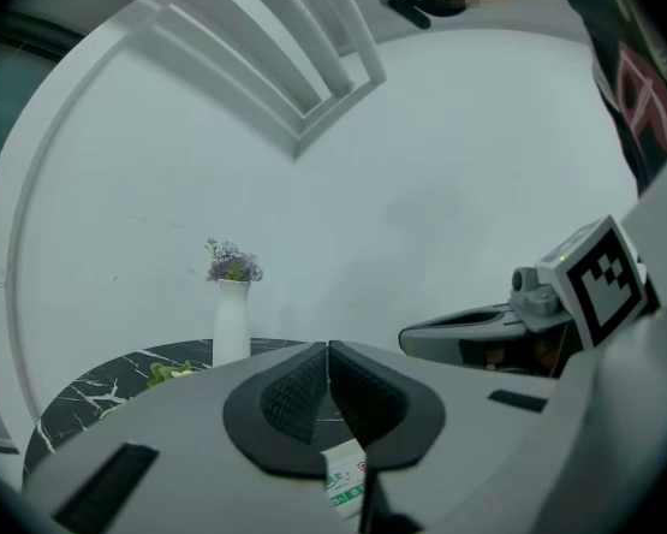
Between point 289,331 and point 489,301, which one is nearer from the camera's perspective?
point 489,301

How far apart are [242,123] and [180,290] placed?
0.692m

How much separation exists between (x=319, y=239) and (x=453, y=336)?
2.185 feet

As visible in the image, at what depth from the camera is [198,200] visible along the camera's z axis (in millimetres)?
489

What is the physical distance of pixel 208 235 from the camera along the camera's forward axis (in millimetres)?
534

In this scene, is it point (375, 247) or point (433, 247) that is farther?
point (375, 247)

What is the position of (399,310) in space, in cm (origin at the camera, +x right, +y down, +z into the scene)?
(21.3, 14.3, 56.2)

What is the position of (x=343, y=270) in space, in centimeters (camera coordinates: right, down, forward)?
(3.6, 1.1, 67.8)

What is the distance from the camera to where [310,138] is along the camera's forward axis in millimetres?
847

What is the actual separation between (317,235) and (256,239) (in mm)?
260

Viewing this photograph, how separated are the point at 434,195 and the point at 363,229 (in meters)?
0.274

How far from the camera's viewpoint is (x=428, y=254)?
53.7 centimetres

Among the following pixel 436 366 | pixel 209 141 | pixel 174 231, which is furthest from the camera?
pixel 209 141

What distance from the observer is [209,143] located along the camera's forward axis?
0.480m

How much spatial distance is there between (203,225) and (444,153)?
87.6 centimetres

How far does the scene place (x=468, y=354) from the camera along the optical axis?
107mm

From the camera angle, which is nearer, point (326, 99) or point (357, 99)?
point (357, 99)

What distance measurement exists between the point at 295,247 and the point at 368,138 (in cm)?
58.5

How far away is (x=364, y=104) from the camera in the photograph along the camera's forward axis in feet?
2.317

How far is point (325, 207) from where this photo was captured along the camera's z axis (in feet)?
2.451

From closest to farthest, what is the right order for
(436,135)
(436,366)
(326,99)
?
1. (436,366)
2. (436,135)
3. (326,99)

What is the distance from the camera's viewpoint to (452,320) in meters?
0.156

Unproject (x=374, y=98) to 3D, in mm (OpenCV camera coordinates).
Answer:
(211, -834, 682)
